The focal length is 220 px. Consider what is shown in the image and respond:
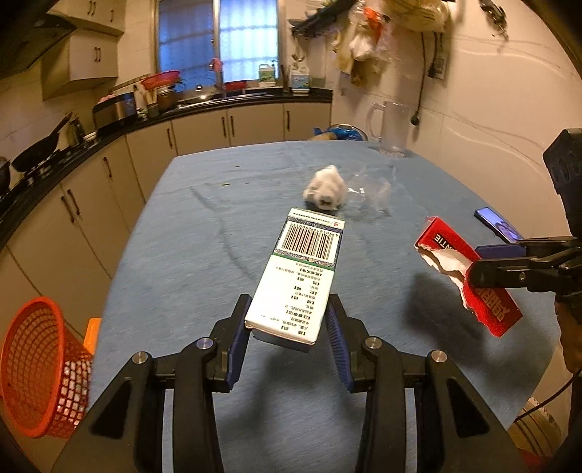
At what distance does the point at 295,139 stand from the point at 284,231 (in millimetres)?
1485

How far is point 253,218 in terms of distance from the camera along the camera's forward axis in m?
0.291

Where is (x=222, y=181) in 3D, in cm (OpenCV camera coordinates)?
(-12.1, -10.9, 37.9)

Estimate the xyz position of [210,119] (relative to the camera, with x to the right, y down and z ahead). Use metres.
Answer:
(-0.506, -0.788, 1.205)

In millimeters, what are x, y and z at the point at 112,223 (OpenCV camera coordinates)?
(-989, -108, 952)

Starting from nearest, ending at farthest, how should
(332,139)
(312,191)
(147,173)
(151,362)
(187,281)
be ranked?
(151,362) < (187,281) < (312,191) < (332,139) < (147,173)

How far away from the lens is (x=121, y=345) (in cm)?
14.1

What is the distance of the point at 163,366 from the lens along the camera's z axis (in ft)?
0.213

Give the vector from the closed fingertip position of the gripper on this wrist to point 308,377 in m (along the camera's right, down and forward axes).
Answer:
(0.014, 0.063, 0.009)

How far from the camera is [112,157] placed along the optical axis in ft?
3.063

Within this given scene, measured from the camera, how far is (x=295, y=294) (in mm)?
106

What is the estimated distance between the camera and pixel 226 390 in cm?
6.5

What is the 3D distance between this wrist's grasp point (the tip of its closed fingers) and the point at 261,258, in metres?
0.110

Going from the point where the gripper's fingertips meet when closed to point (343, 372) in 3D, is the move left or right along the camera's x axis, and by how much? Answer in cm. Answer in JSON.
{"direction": "right", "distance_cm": 2.1}

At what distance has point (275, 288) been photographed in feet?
0.352

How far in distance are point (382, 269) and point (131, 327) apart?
0.852ft

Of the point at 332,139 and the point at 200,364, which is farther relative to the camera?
the point at 332,139

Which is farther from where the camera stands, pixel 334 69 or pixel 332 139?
pixel 334 69

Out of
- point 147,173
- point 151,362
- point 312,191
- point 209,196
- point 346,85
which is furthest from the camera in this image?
point 147,173

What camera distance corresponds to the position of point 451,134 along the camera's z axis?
1.745 feet

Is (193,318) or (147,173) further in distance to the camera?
(147,173)

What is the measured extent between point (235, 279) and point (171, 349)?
0.093m

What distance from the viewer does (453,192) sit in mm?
388

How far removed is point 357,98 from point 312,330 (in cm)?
129.3

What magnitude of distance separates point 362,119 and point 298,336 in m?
1.237

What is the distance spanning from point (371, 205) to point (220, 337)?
303mm

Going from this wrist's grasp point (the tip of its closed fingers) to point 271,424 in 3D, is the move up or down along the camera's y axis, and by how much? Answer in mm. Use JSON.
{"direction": "down", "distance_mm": 85}
